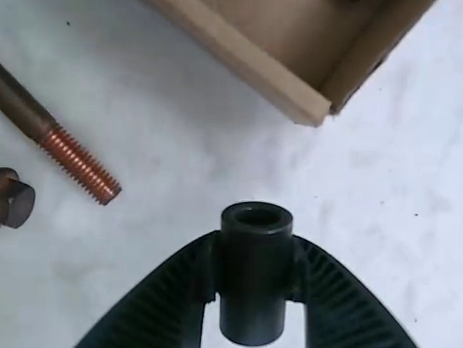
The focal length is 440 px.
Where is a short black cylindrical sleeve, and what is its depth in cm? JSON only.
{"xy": [255, 291], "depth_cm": 11.3}
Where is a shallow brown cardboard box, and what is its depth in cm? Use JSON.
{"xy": [306, 101], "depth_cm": 10.1}
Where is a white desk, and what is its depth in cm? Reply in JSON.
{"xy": [461, 189], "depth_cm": 15.6}
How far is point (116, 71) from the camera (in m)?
0.142
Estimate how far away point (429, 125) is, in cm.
15.2
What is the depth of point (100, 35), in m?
0.140
